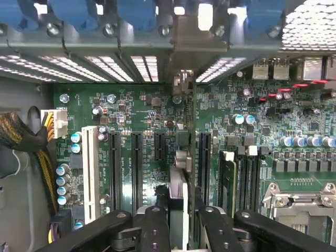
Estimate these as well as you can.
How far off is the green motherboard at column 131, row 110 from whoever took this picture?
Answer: Depth: 0.186 meters.
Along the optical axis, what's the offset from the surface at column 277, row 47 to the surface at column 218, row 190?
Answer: Around 0.115 meters deeper.
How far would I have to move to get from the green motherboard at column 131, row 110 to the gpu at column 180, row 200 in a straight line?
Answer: Approximately 0.093 meters.
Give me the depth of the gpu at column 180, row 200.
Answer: 0.127 meters or so.
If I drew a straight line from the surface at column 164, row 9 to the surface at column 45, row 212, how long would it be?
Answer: Best guess: 0.194 meters.
